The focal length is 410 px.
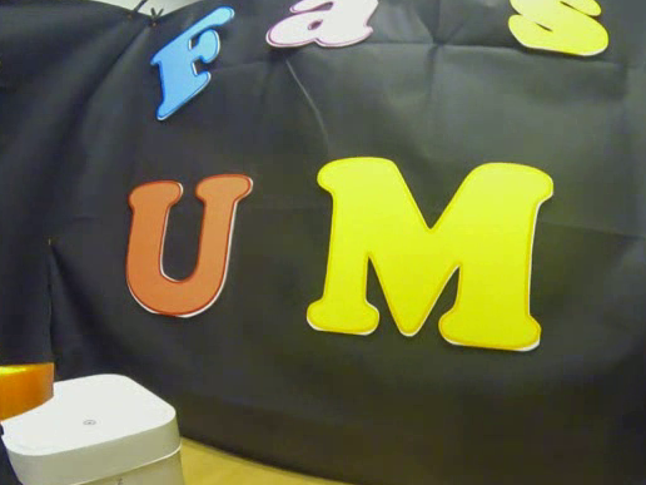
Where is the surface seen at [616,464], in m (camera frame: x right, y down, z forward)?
(0.468, 0.383, 0.420)

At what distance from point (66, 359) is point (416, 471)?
90.2 centimetres

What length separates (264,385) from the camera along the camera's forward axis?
2.185ft

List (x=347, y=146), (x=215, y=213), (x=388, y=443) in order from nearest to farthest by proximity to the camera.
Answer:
(x=388, y=443)
(x=347, y=146)
(x=215, y=213)

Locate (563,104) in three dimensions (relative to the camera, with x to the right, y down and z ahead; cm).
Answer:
(37.8, -29.4, 56.0)

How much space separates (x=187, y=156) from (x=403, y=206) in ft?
1.586

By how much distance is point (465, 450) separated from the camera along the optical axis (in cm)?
52.9

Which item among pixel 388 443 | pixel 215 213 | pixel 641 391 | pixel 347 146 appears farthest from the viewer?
pixel 215 213

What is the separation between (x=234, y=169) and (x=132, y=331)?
0.439m

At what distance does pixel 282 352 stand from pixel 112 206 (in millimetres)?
567

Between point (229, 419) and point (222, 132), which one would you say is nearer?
point (229, 419)

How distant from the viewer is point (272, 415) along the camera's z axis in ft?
2.150

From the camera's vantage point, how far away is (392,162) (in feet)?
2.109

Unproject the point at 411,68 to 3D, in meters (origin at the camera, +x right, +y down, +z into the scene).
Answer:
(0.140, -0.380, 0.681)

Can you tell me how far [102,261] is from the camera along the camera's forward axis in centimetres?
84.0

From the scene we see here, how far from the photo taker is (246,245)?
0.717 m

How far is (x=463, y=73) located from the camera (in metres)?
0.641

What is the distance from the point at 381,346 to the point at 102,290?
66.0 centimetres

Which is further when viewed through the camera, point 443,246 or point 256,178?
point 256,178

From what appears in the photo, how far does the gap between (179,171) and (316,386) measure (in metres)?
0.568

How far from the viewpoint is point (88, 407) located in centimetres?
38.6

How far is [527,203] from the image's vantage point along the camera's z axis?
0.543 metres
